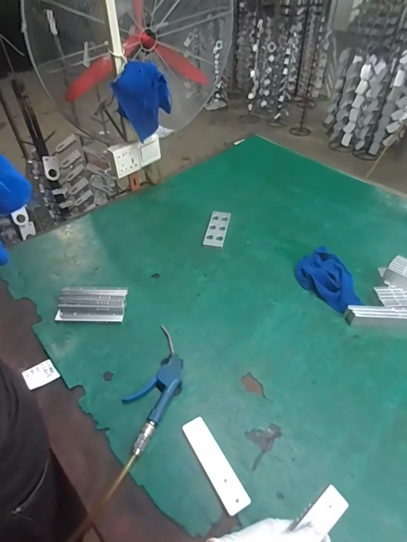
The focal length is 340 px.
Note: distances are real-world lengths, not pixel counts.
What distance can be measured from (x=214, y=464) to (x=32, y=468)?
0.289 meters

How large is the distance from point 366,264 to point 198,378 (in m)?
0.532

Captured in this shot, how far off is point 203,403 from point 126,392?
6.02 inches

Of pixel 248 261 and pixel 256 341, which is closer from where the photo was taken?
pixel 256 341

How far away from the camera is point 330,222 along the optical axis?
3.479 feet

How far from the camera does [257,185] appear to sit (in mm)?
1181

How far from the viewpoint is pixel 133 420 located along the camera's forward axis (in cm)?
62.2

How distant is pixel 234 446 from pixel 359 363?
0.313 m

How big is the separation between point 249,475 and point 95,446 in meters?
0.269

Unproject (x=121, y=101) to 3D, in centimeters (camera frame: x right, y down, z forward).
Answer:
(-22.3, -45.9, 94.5)

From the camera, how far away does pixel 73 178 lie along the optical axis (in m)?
1.672

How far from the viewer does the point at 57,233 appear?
1.045 metres

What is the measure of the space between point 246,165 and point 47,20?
117.7cm

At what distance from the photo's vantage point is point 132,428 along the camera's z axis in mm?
610

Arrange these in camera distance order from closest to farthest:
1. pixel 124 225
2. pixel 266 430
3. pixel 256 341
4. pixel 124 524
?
pixel 124 524 < pixel 266 430 < pixel 256 341 < pixel 124 225

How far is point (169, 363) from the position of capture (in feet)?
2.277

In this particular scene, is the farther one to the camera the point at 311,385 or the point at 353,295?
the point at 353,295

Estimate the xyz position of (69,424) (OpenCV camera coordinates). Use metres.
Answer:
(-0.245, 0.280, 0.608)

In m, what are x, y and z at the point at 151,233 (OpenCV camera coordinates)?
(-0.155, -0.110, 1.014)

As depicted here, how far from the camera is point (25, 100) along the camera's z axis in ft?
4.483

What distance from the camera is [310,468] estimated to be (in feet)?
1.855

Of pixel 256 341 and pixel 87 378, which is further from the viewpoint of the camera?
pixel 256 341

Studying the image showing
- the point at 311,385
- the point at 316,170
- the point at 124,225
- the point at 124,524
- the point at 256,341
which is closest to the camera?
the point at 124,524
